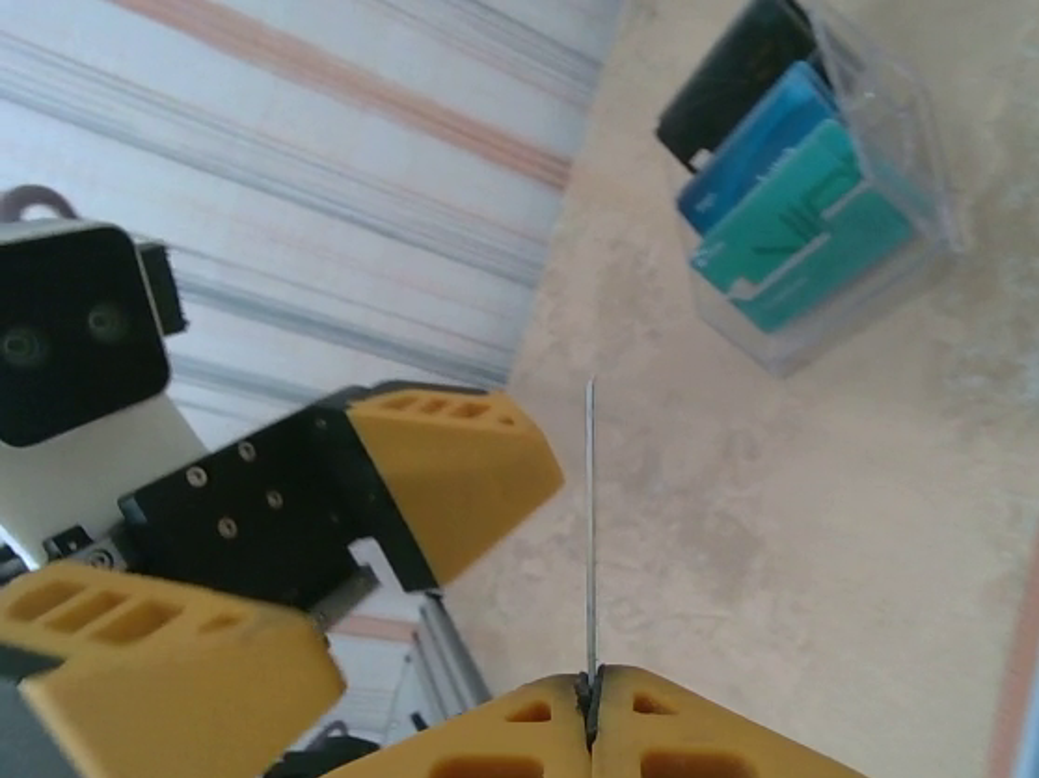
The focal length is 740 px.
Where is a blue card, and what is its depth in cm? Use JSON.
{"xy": [796, 103], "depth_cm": 29.7}
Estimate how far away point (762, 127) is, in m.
0.31
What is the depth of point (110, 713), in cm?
10.3
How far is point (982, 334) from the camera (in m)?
0.26
